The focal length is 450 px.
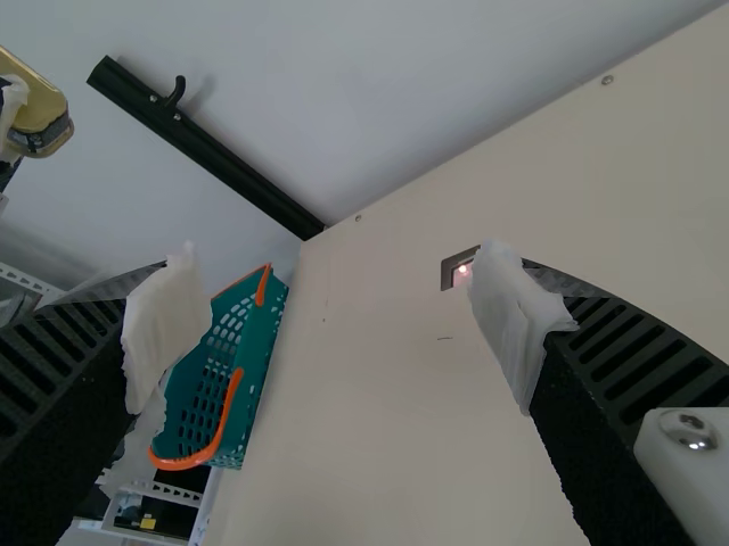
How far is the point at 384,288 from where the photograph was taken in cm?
66.9

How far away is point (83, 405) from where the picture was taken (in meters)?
0.076

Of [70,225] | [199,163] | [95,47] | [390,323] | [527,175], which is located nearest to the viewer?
[527,175]

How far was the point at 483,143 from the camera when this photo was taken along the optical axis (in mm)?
672

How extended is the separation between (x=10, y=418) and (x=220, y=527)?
28.08 inches

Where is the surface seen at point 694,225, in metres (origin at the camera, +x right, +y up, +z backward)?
(0.296, 0.042, -0.399)

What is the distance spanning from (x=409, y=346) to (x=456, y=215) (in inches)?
7.89

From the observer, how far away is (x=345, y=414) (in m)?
0.594

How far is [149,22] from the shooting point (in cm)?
66.1

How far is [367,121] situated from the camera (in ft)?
2.436

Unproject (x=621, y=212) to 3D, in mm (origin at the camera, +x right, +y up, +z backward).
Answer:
(263, 62, -456)

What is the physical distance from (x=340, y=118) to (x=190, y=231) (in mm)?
504

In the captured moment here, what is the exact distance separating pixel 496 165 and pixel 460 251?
14.0cm

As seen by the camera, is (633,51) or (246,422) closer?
(633,51)

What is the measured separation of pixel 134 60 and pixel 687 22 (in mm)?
788

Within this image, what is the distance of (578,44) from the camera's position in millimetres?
593

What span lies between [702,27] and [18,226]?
1452 mm

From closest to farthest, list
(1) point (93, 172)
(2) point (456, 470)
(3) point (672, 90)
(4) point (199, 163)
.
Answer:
1. (2) point (456, 470)
2. (3) point (672, 90)
3. (4) point (199, 163)
4. (1) point (93, 172)

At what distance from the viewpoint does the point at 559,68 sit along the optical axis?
24.43 inches

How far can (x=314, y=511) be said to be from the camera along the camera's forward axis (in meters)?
0.543

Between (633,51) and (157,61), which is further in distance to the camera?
(157,61)

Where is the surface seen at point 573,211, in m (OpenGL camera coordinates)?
(0.232, 0.069, -0.498)

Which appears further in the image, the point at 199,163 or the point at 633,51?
the point at 199,163
